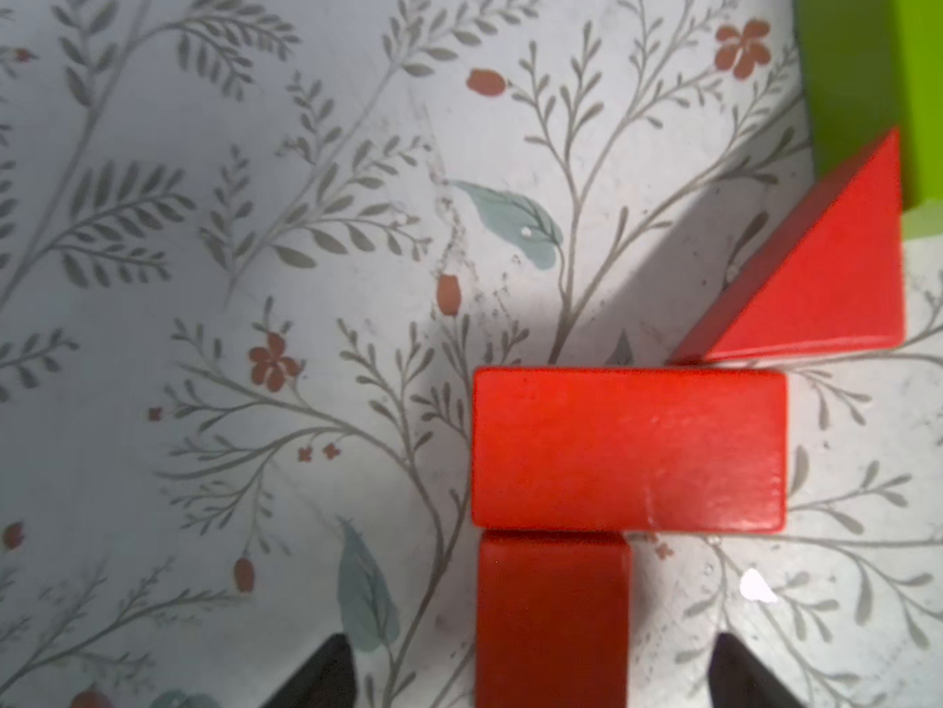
Prompt: am i left of the wedge at (823, 286)
Response: yes

Prompt: What is the up/down distance the TCP must travel in the tool frame to align with the wedge at (823, 286)? No need to be exact.
Response: 3 inches up

Prompt: Approach-axis distance from fingertips to the wedge at (823, 286), please. No need to be exact.
Response: 1 inch

